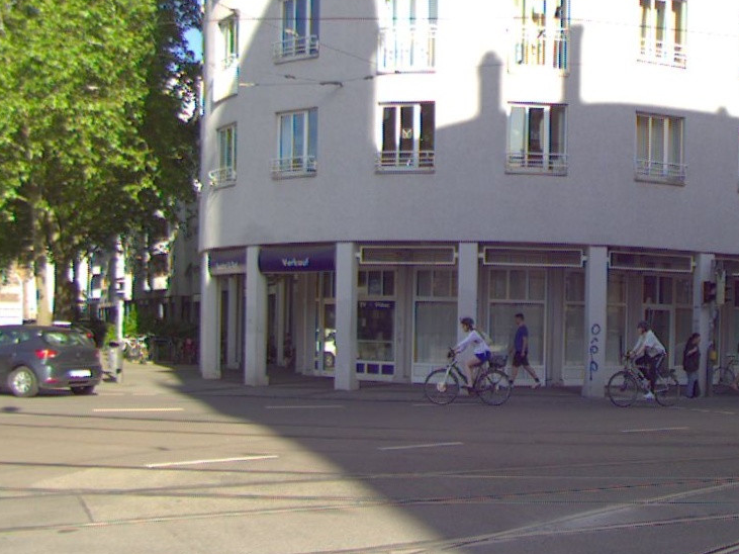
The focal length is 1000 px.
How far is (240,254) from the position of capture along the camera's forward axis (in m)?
26.2

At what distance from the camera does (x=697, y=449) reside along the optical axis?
32.9 ft

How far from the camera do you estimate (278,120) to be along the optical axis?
25.8 m

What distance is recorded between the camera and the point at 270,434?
10.8 meters

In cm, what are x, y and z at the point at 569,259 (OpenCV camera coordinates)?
(533, -47, 2603)

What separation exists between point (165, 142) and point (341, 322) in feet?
52.7

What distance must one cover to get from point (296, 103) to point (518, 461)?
1753 centimetres

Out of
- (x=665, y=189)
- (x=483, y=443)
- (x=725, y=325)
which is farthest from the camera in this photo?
(x=725, y=325)

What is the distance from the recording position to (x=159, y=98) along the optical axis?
37.0 meters

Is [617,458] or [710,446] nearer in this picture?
[617,458]

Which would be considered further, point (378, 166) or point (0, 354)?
point (378, 166)

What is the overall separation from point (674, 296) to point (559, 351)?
14.0ft

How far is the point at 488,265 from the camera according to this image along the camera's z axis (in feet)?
86.0

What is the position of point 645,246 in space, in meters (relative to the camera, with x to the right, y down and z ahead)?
(7.33, -0.82, 25.80)

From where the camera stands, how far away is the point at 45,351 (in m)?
20.6

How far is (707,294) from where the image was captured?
23643 millimetres

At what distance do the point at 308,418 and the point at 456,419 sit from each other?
2009mm

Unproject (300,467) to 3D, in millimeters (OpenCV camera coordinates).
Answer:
(-541, 1496, 8244)

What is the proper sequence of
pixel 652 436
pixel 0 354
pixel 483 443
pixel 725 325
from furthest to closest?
pixel 725 325 → pixel 0 354 → pixel 652 436 → pixel 483 443

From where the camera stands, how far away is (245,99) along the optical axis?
26.4m

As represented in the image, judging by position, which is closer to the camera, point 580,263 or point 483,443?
point 483,443

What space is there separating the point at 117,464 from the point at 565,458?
13.2 ft

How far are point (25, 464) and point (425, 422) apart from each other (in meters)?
5.82
